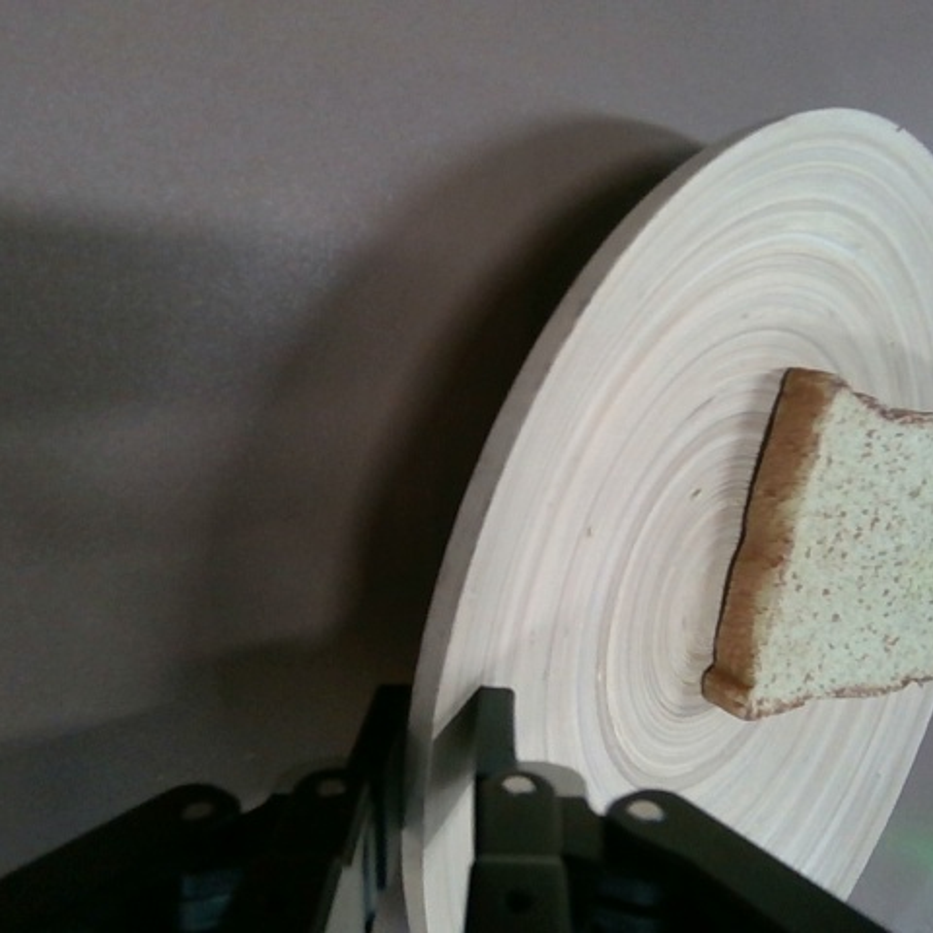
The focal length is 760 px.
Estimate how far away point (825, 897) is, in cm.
9.2
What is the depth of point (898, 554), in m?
0.279
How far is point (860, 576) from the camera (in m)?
0.271
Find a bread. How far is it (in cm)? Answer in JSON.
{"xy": [867, 558], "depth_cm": 27.0}
